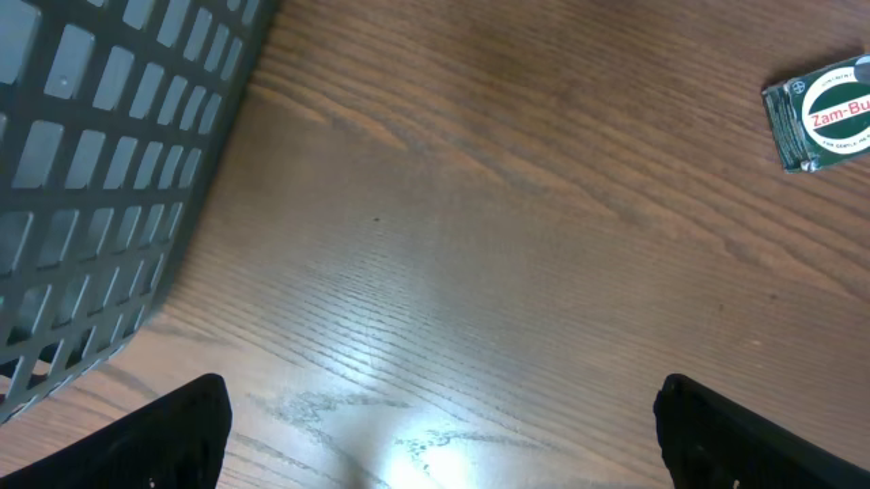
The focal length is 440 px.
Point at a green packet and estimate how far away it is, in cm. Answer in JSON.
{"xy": [817, 103], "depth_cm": 28.5}
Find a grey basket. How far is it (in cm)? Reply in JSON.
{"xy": [125, 69], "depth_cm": 18.2}
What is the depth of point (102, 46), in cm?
16.5
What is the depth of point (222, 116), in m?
0.294
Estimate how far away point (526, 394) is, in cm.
33.3
